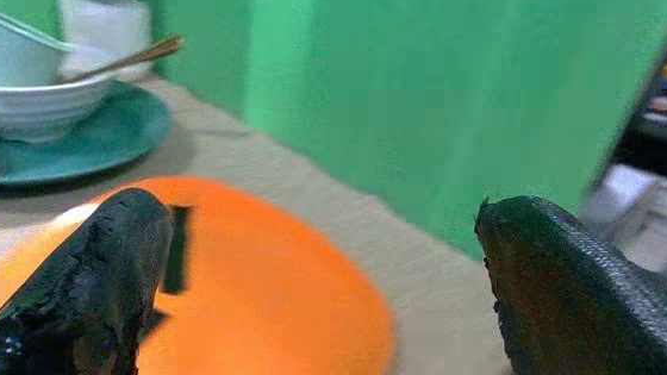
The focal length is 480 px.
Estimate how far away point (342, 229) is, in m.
0.370
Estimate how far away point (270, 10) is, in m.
0.448
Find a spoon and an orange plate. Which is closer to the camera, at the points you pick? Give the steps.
Spoon: at (168, 47), depth ≈ 40.0 cm
Orange plate: at (229, 372), depth ≈ 24.1 cm
Compare the depths: 24.1 < 40.0
Closer: orange plate
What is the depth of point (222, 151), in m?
0.456
